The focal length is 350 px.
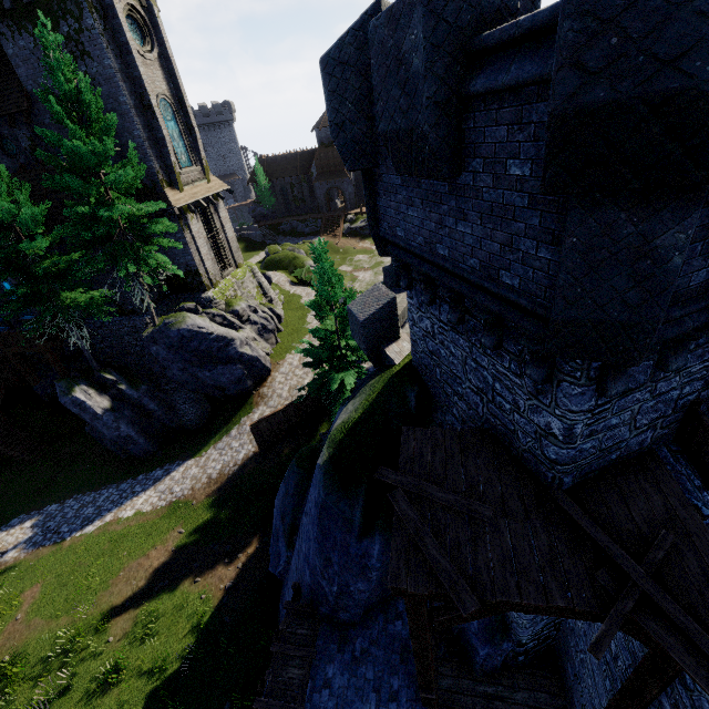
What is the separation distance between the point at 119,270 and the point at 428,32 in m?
19.0

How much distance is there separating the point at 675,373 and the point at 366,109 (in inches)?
254

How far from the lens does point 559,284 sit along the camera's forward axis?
3426 millimetres

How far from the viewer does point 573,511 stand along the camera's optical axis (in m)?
5.09

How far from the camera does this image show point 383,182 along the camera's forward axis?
6.71 m

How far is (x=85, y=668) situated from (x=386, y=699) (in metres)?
13.9

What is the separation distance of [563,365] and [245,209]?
81917mm

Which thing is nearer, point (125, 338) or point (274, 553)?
point (274, 553)

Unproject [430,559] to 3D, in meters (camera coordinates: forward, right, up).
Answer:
(4.98, 1.07, -2.88)

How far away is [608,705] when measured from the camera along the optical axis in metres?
6.51

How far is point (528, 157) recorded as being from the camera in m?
3.46

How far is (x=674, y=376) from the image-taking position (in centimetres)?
504

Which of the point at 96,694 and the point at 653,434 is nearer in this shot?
the point at 653,434

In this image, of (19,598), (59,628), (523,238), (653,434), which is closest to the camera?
(523,238)

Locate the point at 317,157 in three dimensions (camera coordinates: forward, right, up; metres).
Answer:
(54.19, -5.67, 30.06)

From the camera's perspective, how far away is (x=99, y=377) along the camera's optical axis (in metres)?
22.5

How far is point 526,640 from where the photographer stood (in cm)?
885

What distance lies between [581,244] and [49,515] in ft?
94.5

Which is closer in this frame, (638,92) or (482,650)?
(638,92)

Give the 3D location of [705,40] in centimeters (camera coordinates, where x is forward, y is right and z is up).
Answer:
(204, 202, 181)

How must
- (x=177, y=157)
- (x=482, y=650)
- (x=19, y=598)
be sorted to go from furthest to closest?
1. (x=177, y=157)
2. (x=19, y=598)
3. (x=482, y=650)

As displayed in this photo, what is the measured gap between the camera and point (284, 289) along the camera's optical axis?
120 ft

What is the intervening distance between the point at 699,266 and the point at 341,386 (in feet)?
56.2
